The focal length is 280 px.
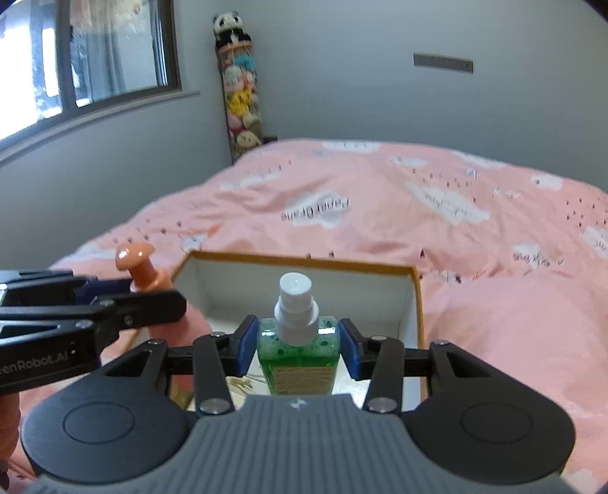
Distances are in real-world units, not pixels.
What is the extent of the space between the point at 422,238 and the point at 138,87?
6.822 feet

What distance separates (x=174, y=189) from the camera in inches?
67.92

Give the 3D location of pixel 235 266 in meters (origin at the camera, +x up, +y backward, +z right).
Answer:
(-0.016, -0.374, -0.086)

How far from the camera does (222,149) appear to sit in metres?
2.091

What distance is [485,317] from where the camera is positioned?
0.915 ft

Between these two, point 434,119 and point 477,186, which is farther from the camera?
point 434,119

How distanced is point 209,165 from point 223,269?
1.846m

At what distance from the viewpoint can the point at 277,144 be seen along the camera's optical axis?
1287 millimetres

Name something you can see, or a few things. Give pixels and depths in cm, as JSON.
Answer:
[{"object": "bed", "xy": [475, 304], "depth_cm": 30.1}, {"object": "green spray bottle", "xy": [298, 355], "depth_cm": 11.9}, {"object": "open cardboard box", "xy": [416, 304], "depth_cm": 28.8}]

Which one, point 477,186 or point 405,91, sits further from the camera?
point 405,91

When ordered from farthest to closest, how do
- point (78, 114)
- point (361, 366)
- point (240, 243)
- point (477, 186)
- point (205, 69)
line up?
point (205, 69) → point (78, 114) → point (477, 186) → point (240, 243) → point (361, 366)

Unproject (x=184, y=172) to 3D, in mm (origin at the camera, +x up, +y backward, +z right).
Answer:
(559, -1776, -784)

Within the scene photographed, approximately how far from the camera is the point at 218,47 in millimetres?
1701

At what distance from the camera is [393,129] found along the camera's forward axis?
1809 mm

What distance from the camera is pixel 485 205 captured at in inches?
26.17

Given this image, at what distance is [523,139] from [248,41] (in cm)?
214.4

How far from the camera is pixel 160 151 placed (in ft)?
5.065

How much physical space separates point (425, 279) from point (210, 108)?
6.644ft
